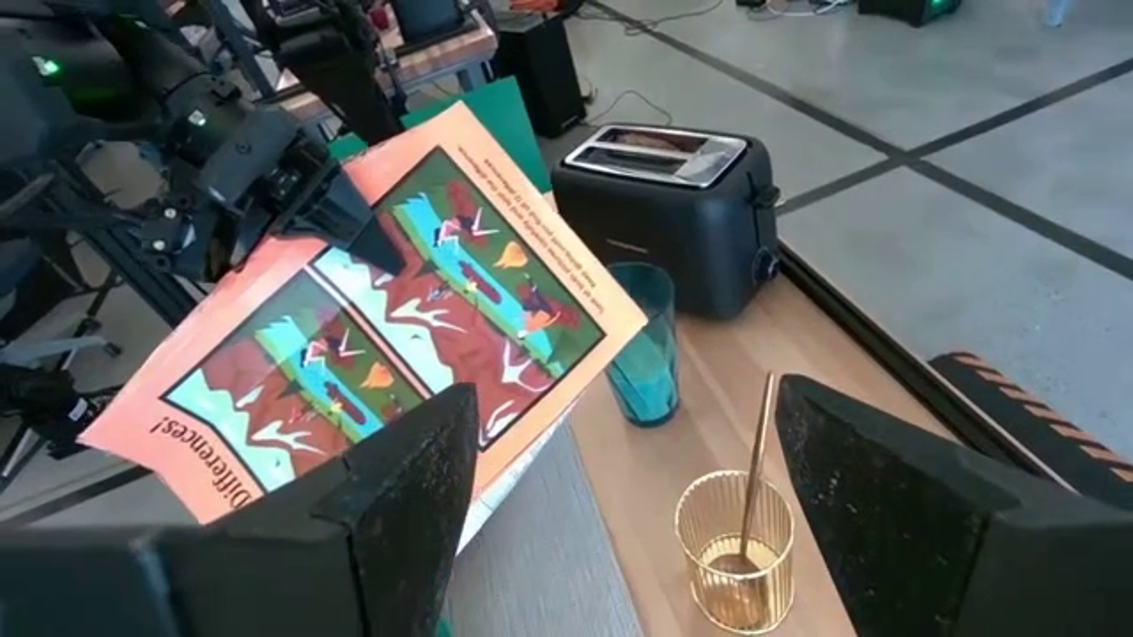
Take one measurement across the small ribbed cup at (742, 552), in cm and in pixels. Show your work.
Real size ≈ 8.3 cm
Opposite edges: (684, 552), (790, 552)
Size in the image = 790 - 684 = 106 px
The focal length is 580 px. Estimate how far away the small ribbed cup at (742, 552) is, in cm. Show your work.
Distance = focal length × real size / size in the image = 580 × 8.3 / 106 = 45.4 cm
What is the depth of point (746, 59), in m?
3.318
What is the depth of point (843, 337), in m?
0.618
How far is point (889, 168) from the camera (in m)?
2.178
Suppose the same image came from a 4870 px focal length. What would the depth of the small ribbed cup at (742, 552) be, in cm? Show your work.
Distance = focal length × real size / size in the image = 4870 × 8.3 / 106 = 381.3 cm
